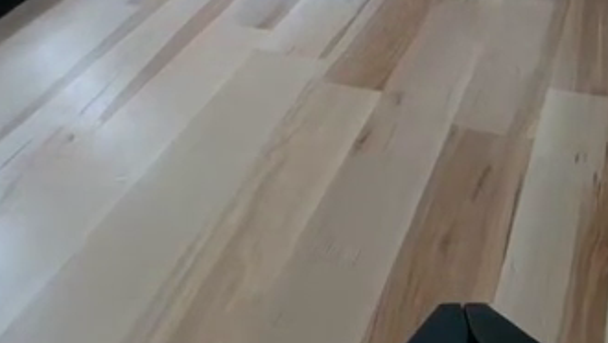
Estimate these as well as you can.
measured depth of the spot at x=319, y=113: 33 cm
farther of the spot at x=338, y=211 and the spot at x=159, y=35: the spot at x=159, y=35
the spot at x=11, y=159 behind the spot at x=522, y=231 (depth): 8 cm
